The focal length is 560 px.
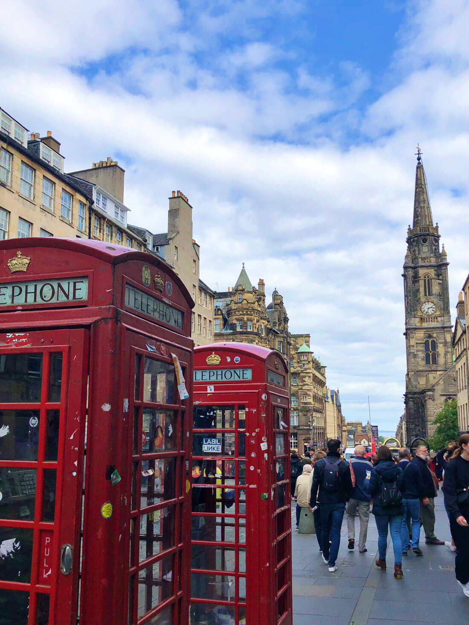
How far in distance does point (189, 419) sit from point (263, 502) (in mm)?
2095

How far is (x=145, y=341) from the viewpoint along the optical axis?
3.29 metres

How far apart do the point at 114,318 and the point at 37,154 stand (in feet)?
92.9

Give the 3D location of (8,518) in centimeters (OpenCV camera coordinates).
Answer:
(-116, 106, 288)

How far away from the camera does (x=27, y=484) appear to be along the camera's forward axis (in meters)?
2.88

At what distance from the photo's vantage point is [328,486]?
9.19m

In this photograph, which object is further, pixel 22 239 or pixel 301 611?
pixel 301 611

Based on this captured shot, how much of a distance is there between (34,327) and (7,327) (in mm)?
169

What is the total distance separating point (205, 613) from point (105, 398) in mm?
3958

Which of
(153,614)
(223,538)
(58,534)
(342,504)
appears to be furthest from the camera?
(342,504)

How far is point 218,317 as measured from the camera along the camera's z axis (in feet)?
210

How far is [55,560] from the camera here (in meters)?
2.74

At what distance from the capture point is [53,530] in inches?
109

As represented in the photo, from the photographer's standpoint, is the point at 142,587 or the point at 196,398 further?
the point at 196,398

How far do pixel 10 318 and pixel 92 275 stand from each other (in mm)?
517

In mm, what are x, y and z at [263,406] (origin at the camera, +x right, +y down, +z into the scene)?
(302, 970, 5809)

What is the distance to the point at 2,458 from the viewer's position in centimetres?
293

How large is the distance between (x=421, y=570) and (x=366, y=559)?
4.13 ft

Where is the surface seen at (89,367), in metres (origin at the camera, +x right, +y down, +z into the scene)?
(-0.75, 0.29, 2.90)

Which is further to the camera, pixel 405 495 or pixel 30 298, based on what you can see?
pixel 405 495

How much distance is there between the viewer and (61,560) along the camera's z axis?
2734 mm

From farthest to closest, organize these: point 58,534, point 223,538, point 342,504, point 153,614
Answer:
point 342,504 → point 223,538 → point 153,614 → point 58,534

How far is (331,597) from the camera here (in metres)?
7.50
